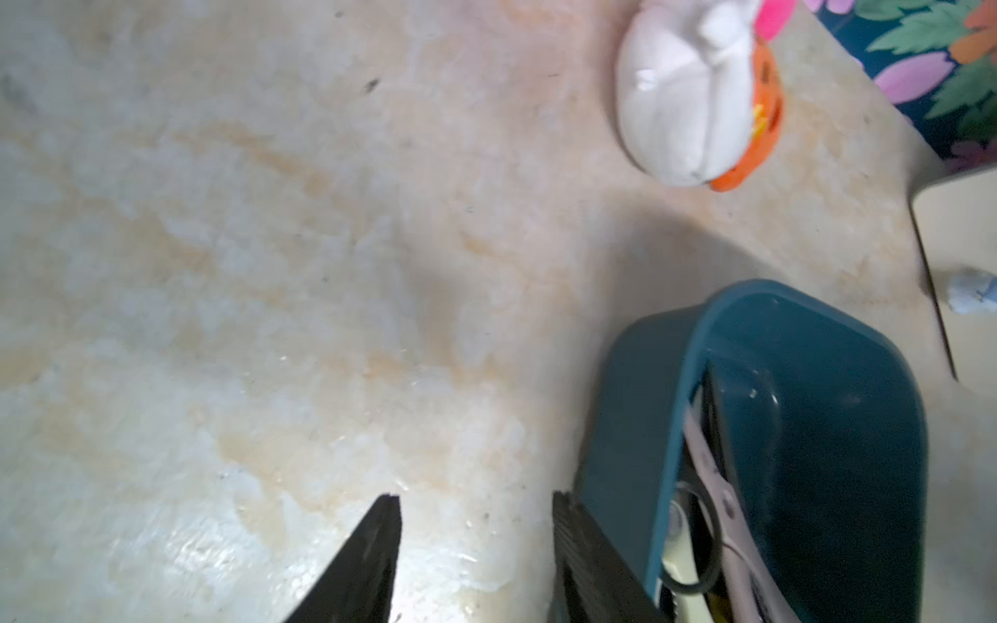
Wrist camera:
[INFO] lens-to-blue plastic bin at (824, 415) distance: 0.20 m.
